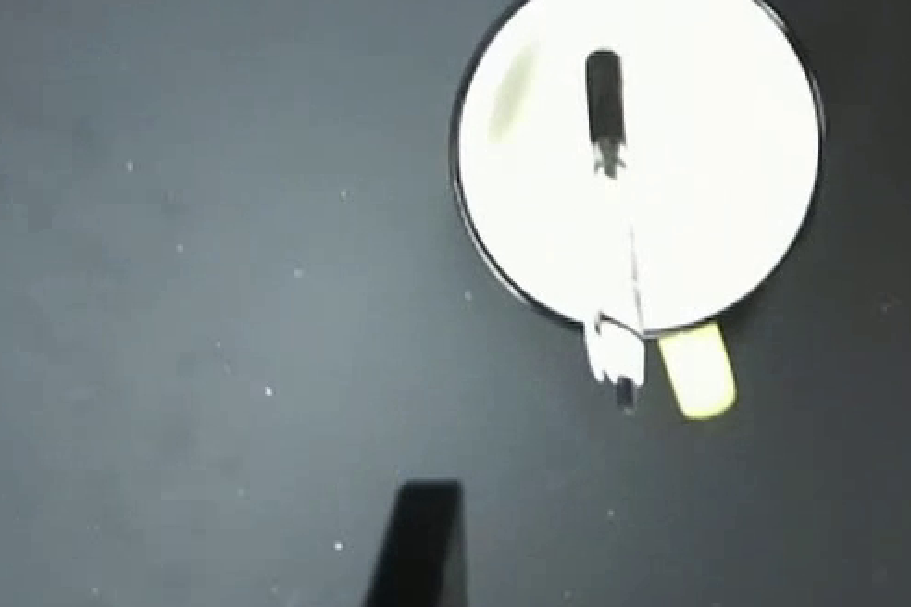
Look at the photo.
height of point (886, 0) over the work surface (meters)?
Its height is 0.000m.
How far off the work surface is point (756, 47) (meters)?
It's 0.081m up.
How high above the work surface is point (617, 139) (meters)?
It's 0.054m up.
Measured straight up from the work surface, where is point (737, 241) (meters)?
Its height is 0.080m.
